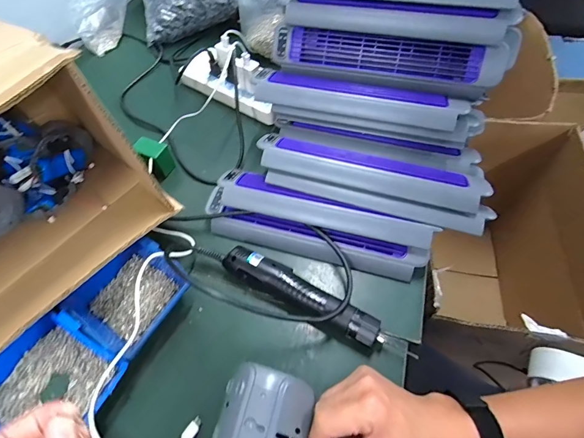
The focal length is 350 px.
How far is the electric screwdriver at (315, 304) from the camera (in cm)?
41.9
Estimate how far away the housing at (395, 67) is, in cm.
48.4
